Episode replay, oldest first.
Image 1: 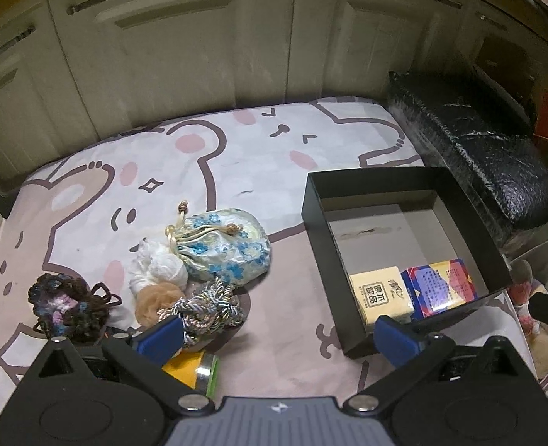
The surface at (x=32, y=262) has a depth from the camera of 12.0 inches.
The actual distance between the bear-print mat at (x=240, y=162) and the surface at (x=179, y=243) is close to 6.5 inches.
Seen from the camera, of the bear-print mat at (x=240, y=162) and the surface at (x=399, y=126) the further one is the surface at (x=399, y=126).
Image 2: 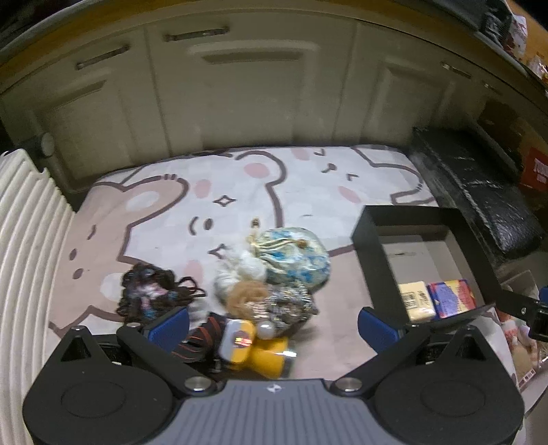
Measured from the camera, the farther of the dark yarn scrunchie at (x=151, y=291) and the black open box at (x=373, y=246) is the black open box.
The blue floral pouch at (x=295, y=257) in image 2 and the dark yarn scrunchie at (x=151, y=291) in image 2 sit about 6.8 inches from each other.
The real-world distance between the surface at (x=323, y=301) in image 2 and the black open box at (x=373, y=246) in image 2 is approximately 3.7 inches.
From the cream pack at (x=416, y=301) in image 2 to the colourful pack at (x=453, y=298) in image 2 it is 3.0 inches.
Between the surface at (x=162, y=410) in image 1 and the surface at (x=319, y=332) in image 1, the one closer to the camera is the surface at (x=162, y=410) in image 1.
